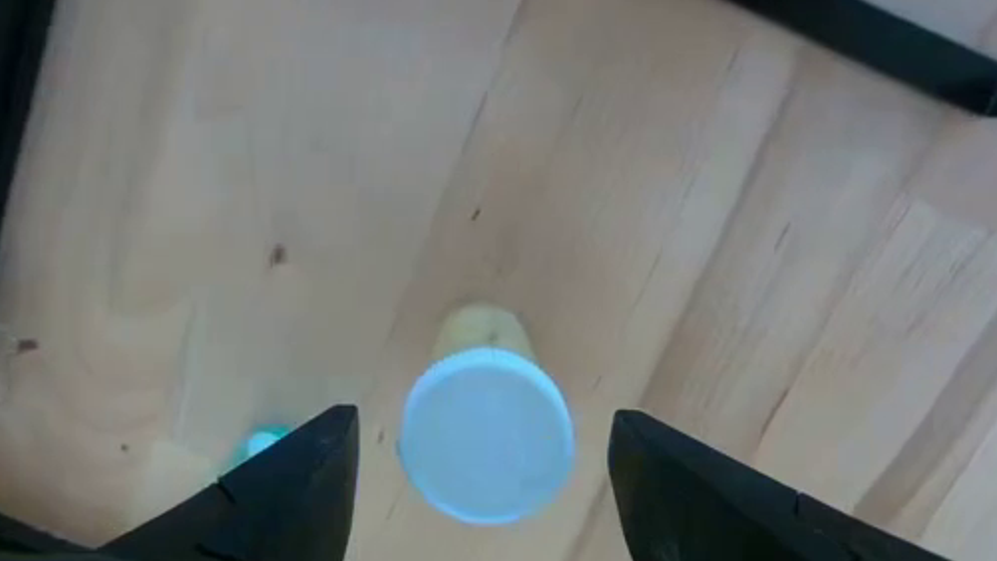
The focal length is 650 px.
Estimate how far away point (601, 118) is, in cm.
13.8
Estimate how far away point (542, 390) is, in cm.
8.6
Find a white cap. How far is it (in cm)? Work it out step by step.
Position in the image: (488, 430)
Opposite edges: (474, 521), (502, 351)
Span in pixels = √((502 - 474)² + (521 - 351)²) = 172 px
True span ≈ 2.4 cm
Distance from the camera = focal length × true span / span in pixels = 650 × 2.4 / 172 = 9.1 cm
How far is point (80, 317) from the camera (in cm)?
15.8
